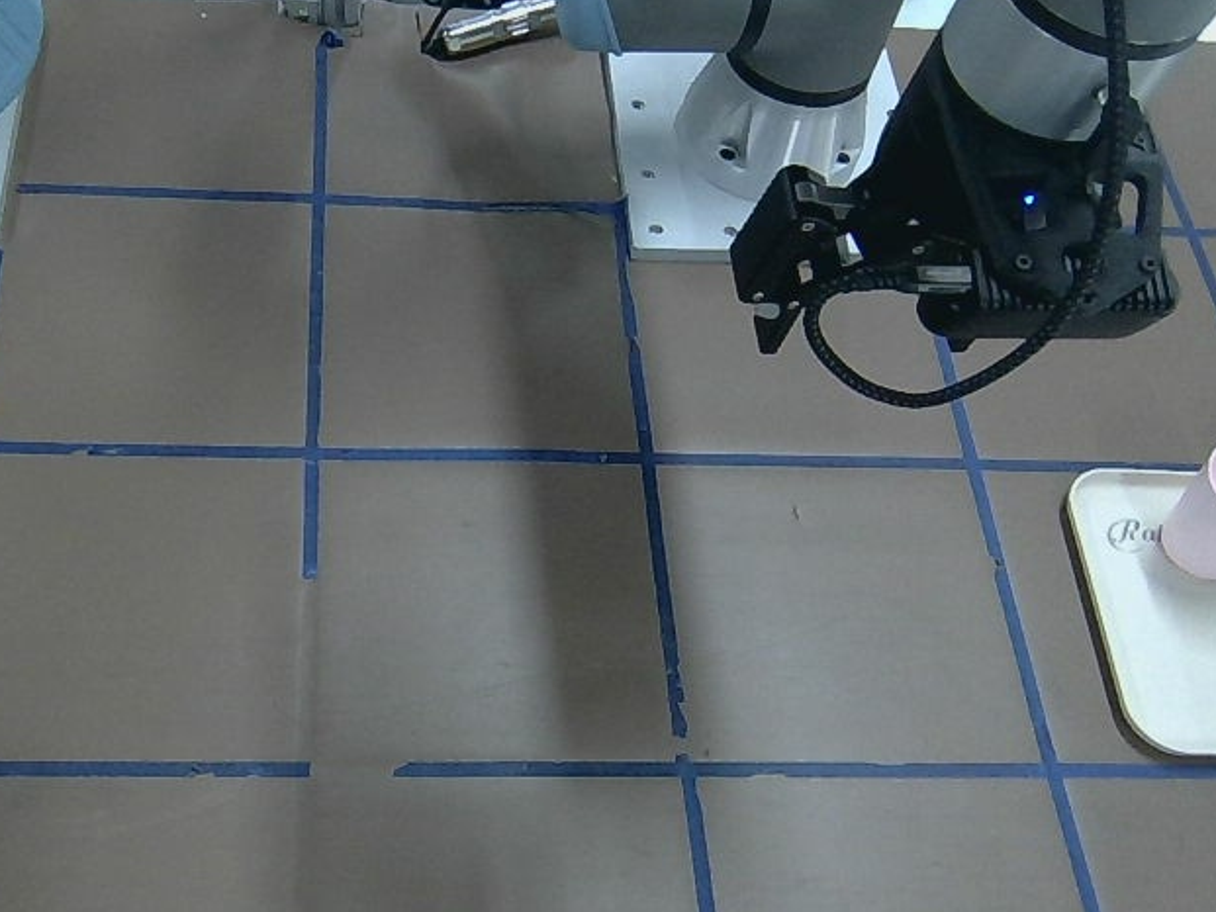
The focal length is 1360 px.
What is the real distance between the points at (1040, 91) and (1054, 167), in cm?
3.0
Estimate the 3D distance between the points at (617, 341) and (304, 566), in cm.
30.6
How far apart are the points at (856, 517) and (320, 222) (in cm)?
47.0
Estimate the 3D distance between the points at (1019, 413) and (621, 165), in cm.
36.6
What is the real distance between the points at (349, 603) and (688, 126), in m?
0.504
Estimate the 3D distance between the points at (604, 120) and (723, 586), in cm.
44.2
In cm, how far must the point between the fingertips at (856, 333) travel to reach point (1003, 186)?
16.4
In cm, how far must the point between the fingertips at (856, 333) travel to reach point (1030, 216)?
16.5
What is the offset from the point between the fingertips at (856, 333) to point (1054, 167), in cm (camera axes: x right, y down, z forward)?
1.3, -2.8, -17.0
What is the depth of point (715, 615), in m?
0.924
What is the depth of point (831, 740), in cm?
87.9
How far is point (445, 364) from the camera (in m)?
1.017
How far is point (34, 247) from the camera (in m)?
1.048
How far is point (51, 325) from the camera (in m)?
1.018
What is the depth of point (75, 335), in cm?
101.5
